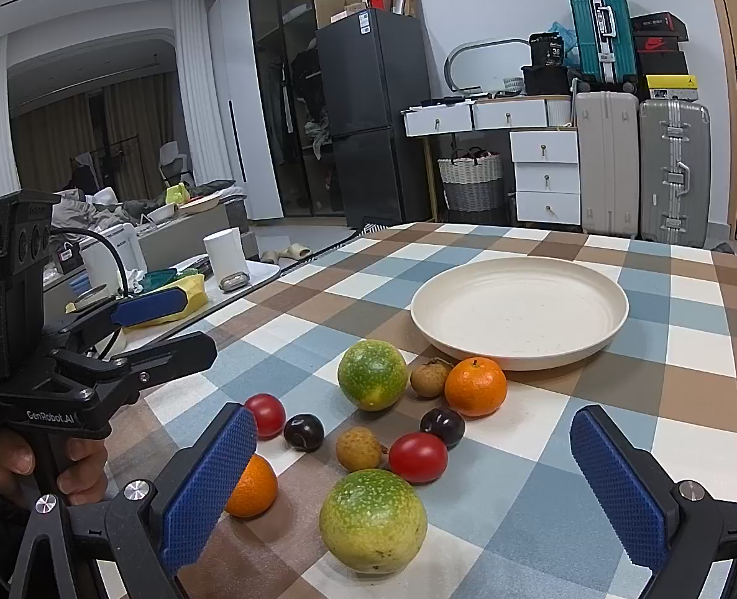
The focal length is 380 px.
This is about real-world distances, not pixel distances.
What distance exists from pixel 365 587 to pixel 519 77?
2.287m

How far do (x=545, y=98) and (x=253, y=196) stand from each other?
106.89 inches

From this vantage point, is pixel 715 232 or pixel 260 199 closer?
pixel 715 232

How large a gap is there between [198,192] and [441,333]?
6.119 feet

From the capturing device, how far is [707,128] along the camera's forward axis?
990 millimetres

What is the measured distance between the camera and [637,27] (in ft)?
3.670

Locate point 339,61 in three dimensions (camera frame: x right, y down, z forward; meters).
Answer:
(-0.225, -1.507, 2.088)

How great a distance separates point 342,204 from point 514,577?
2762mm

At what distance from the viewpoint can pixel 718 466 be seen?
0.134 meters

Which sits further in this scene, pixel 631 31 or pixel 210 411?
pixel 631 31

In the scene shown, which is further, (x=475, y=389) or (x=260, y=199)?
(x=260, y=199)

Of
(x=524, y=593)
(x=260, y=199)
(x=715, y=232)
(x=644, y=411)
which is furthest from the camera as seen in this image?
(x=260, y=199)

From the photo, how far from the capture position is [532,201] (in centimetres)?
176.6

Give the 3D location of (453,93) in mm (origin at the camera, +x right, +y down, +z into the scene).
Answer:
(513, -1336, 2165)

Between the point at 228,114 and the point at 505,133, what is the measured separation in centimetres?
255.4

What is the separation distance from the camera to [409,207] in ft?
7.653

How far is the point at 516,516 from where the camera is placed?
0.162m

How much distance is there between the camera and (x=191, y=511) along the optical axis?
7.1 centimetres

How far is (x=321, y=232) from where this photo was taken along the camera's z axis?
109.89 inches

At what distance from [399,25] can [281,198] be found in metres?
1.761

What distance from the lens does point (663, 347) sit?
24.5 centimetres

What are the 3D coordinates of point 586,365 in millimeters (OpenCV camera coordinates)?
(165, 50, 255)

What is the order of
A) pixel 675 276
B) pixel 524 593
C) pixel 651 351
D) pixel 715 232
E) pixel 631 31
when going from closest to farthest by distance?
pixel 524 593
pixel 651 351
pixel 675 276
pixel 631 31
pixel 715 232
